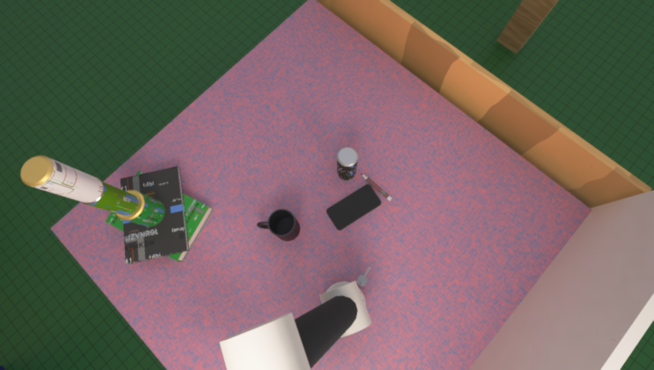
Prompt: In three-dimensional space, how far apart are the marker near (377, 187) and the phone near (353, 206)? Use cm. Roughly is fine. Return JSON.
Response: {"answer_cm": 9}

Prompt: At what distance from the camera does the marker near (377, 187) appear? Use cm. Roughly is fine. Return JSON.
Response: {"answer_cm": 96}

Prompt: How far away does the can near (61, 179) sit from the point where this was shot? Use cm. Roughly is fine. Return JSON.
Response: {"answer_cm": 59}

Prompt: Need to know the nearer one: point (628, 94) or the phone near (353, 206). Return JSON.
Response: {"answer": "phone near (353, 206)"}

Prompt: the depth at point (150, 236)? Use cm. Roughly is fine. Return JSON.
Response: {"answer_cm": 91}

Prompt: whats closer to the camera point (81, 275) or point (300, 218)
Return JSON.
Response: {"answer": "point (300, 218)"}

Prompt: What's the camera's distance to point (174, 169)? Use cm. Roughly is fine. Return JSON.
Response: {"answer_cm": 96}

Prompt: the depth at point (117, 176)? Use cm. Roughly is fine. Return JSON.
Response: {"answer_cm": 101}

